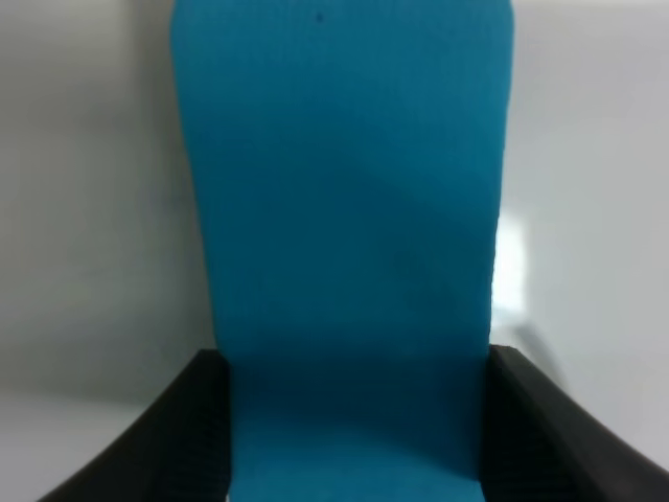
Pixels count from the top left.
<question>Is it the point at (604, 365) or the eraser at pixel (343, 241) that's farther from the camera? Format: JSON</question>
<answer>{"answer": "point at (604, 365)"}</answer>
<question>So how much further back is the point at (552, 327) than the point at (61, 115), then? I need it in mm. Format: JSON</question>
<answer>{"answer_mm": 31}</answer>
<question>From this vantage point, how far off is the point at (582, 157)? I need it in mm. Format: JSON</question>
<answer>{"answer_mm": 139}</answer>
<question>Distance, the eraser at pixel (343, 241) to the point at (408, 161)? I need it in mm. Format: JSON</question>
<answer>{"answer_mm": 16}</answer>
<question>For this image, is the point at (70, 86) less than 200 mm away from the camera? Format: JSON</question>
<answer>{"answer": true}</answer>
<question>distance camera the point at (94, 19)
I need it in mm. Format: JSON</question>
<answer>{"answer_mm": 116}</answer>
